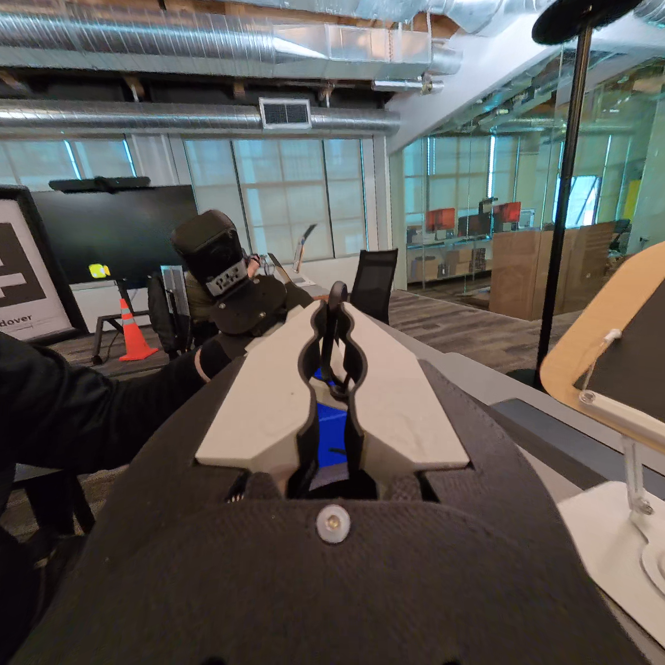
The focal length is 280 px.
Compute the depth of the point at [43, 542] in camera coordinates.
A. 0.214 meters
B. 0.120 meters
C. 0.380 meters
C
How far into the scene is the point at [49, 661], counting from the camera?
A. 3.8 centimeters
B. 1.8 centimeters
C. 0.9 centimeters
A
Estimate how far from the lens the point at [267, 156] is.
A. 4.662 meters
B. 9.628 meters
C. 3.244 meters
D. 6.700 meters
A
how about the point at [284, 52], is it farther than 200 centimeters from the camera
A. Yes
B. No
A
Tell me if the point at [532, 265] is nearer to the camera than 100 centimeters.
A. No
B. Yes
A
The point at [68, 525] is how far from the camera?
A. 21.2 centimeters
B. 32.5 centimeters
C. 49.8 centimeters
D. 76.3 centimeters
C
